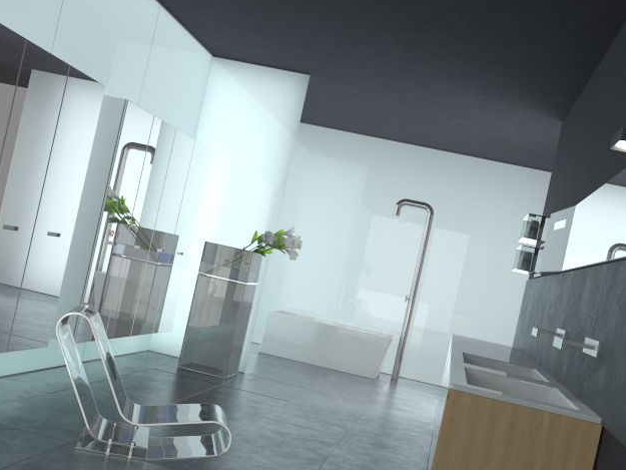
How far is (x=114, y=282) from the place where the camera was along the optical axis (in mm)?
8539

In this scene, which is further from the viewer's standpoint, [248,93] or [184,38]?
[248,93]

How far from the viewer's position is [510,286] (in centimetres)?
1423

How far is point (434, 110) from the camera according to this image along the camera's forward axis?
38.0ft

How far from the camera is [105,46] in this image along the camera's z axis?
8.25m

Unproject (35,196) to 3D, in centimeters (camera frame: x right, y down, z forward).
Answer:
(-206, -28, 668)

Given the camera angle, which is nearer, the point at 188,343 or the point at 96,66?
the point at 96,66

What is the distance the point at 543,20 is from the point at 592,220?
2071 millimetres

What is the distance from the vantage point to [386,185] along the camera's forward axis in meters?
14.7

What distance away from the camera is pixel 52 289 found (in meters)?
7.27

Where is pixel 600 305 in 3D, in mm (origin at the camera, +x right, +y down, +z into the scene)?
(1587, 387, 4841)

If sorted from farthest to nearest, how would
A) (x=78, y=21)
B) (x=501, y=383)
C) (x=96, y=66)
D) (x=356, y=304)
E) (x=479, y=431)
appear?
(x=356, y=304) → (x=96, y=66) → (x=78, y=21) → (x=501, y=383) → (x=479, y=431)

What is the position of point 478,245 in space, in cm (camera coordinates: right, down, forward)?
(269, 16, 1436)

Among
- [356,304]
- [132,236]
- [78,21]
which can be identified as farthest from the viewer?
[356,304]

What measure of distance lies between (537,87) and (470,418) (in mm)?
5774

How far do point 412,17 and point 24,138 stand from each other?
3.45 metres

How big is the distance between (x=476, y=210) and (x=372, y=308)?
7.63ft

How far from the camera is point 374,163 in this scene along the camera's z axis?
14.7 meters

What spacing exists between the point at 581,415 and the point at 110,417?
4.03m

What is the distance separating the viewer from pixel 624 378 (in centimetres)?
380

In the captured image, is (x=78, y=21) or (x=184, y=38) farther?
(x=184, y=38)

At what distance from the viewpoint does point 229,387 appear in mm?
9645

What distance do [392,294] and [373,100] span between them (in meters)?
3.89
